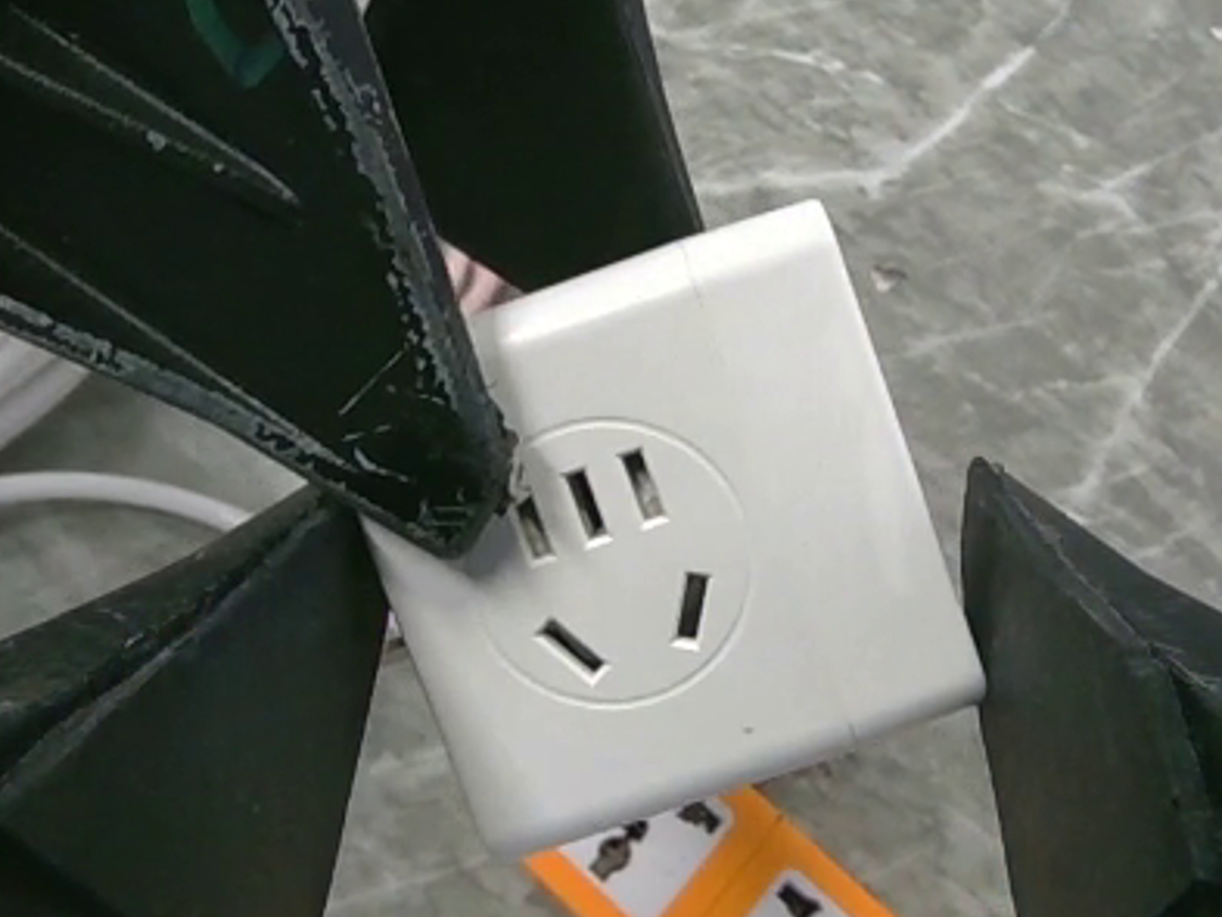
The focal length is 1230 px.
If pixel size alone were used to judge real size, would that method overestimate or underestimate the orange power strip relative to the white square adapter?

Underestimate

If a second camera were placed far out along the first camera's view direction, facing back at it, which object would it see as more distant, the white square adapter or the orange power strip?

The white square adapter

